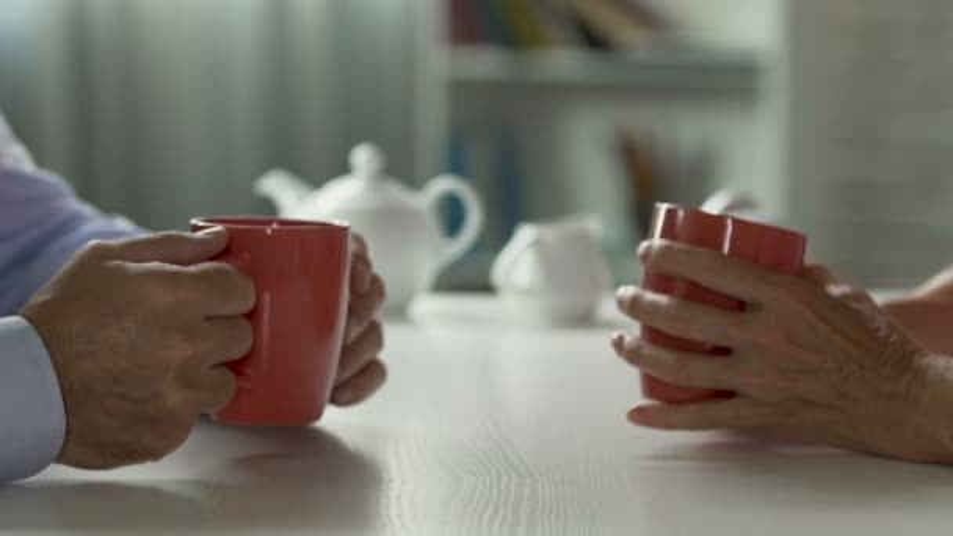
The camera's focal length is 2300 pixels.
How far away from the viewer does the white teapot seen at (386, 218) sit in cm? 194 centimeters.
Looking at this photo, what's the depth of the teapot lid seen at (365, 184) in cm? 197 centimeters.
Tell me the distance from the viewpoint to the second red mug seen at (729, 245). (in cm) 134 centimeters.
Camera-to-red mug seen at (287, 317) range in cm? 131 centimeters.
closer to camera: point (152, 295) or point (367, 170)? Point (152, 295).
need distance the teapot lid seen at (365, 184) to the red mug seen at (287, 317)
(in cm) 67 centimeters.
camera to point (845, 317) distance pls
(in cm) 134 centimeters.
